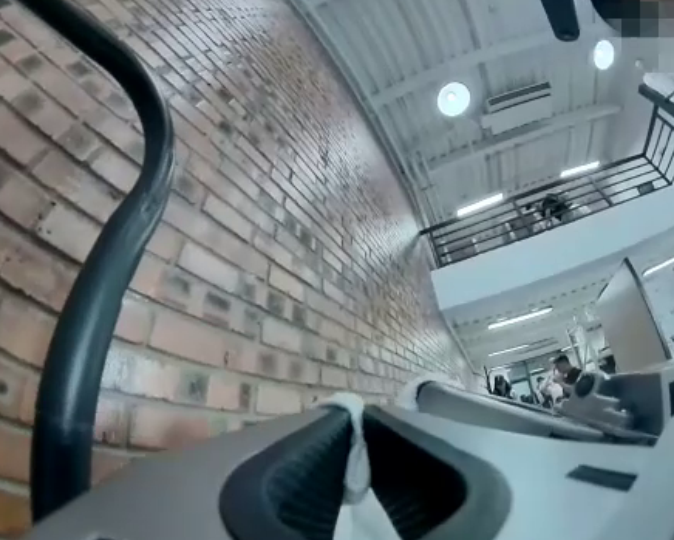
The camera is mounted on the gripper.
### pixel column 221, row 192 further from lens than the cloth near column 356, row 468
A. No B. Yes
B. Yes

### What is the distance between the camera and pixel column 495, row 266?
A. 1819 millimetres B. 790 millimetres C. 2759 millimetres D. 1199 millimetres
C. 2759 millimetres

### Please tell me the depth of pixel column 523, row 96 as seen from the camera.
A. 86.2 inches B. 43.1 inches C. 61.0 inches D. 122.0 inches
D. 122.0 inches

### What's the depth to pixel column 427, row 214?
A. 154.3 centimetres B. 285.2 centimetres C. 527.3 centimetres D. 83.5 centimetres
C. 527.3 centimetres

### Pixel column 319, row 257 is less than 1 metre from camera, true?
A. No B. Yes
B. Yes

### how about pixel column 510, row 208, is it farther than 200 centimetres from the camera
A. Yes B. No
A. Yes

